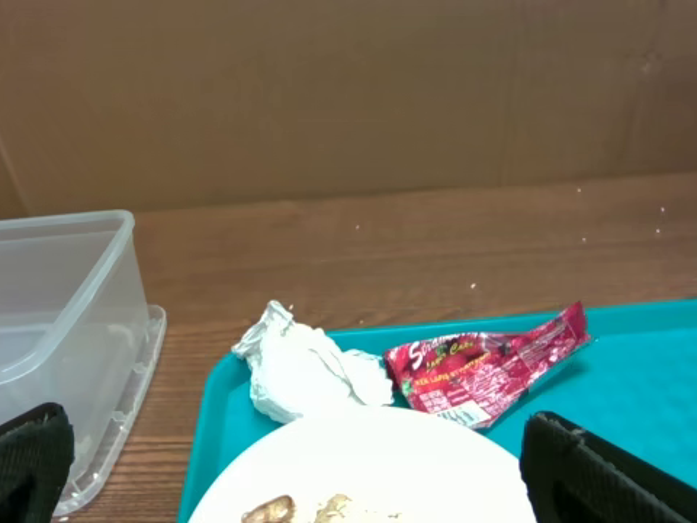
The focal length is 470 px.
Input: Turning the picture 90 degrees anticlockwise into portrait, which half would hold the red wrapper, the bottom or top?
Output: Top.
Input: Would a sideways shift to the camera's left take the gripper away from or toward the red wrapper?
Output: Away from.
